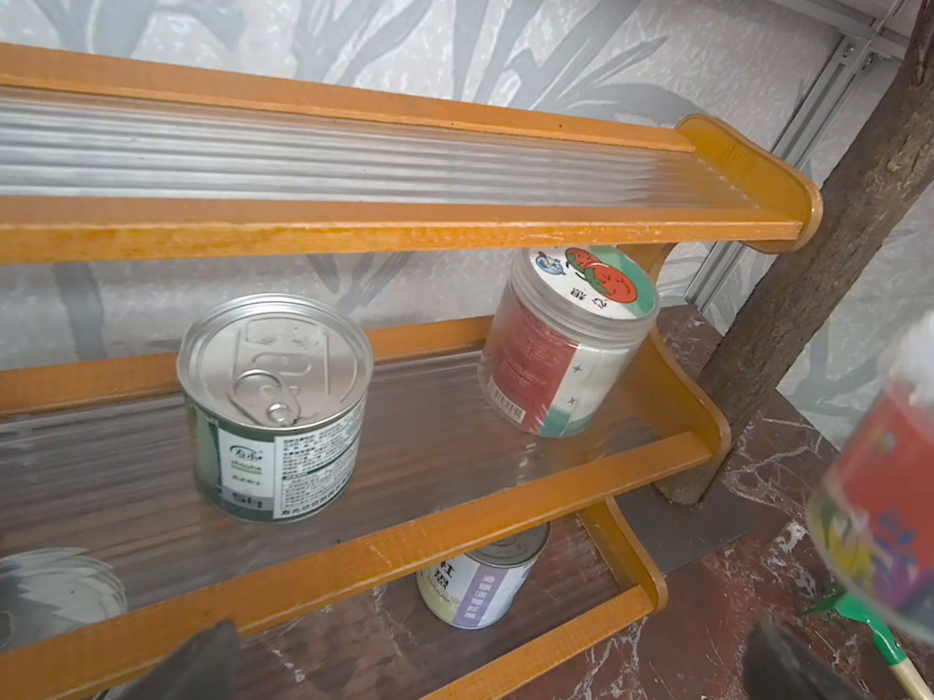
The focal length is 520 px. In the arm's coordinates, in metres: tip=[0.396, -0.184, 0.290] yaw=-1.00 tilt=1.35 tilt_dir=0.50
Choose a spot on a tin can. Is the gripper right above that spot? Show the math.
Tin can: pixel (275, 364)
Going straight down, the gripper lands: below the image
Gap right in the image ≈ -0.072 m
Gap up in the image ≈ 0.123 m
Image right, in the arm's axes = (cos(yaw), sin(yaw)) = (cos(-1.00), sin(-1.00)) = (0.540, -0.841)
Image up, in the arm's axes = (-sin(yaw), cos(yaw)) = (0.841, 0.540)
Move = gap right × image right + gap up × image up = -0.072 × (0.540, -0.841) + 0.123 × (0.841, 0.540) = (0.065, 0.127) m
New position = tip + move = (0.396, -0.184) + (0.065, 0.127) = (0.461, -0.057) m
Length of the move = √(0.065² + 0.127²) = 0.143 m
Lined up (within 0.02 m)? 0.143 ≥ 0.02, so no
